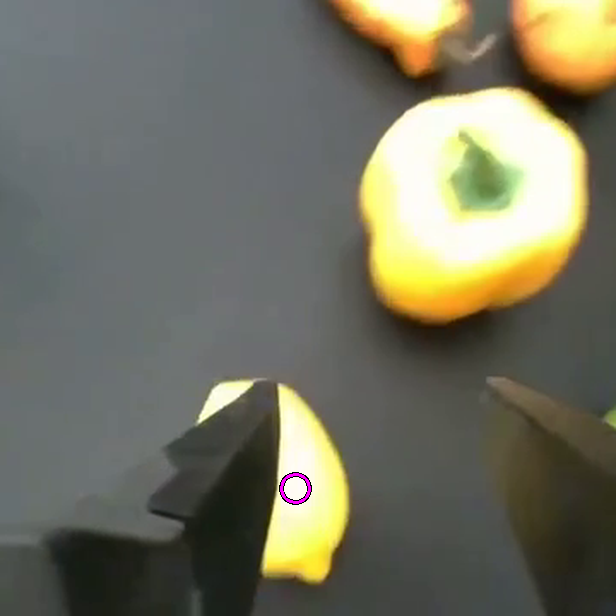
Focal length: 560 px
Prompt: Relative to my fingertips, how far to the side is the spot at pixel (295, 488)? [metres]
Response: left 0.020

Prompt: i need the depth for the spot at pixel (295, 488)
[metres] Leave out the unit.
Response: 0.171

